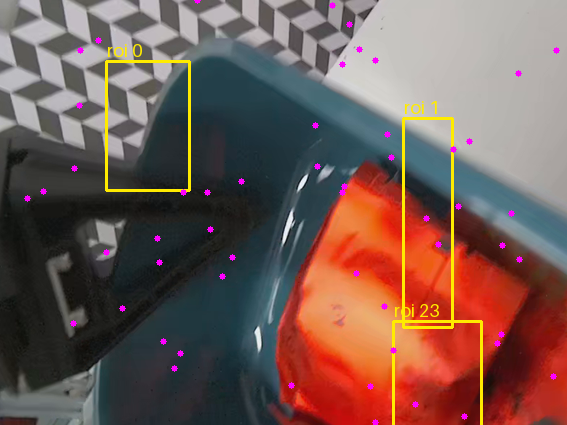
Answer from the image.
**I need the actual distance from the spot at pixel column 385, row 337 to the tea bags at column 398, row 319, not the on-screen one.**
0.6 cm.

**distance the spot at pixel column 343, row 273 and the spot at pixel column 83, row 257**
8.6 cm.

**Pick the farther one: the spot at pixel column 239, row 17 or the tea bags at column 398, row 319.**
The spot at pixel column 239, row 17.

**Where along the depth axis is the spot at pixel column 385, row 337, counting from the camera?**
12.2 cm.

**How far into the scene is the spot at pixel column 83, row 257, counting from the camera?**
16.6 cm.

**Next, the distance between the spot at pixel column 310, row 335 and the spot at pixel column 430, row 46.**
30.8 cm.

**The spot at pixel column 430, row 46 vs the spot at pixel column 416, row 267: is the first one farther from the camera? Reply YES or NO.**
YES.

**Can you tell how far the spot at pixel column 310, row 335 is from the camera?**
13.7 cm.

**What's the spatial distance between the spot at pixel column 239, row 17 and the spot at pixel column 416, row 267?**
43.5 cm.

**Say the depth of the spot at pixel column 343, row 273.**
12.9 cm.

